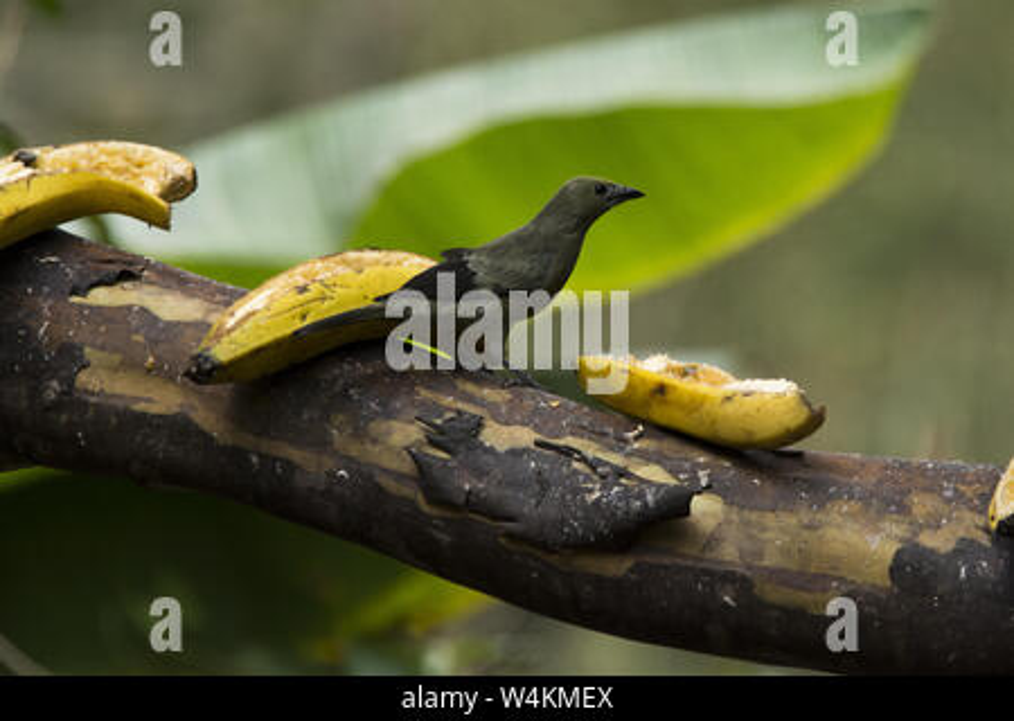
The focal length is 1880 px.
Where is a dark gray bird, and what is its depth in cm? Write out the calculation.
Location: (514, 251)
Edge pixels: (298, 332), (641, 192)
Size in pixels = √((641 − 298)² + (332 − 192)²) = 370 px
Real size ≈ 16.8 cm
Distance = focal length × real size ÷ size in pixels = 1880 × 16.8 ÷ 370 = 85.4 cm
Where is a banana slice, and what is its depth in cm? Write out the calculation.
Location: (706, 402)
Edge pixels: (577, 372), (819, 426)
Size in pixels = √((819 − 577)² + (426 − 372)²) = 248 px
Real size ≈ 11.0 cm
Distance = focal length × real size ÷ size in pixels = 1880 × 11.0 ÷ 248 = 83.4 cm
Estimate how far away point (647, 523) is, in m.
0.795
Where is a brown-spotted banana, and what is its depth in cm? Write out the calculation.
Location: (296, 309)
Edge pixels: (188, 372), (420, 255)
Size in pixels = √((420 − 188)² + (372 − 255)²) = 260 px
Real size ≈ 11.6 cm
Distance = focal length × real size ÷ size in pixels = 1880 × 11.6 ÷ 260 = 83.9 cm
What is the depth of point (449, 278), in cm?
84.3
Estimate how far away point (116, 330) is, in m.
0.887
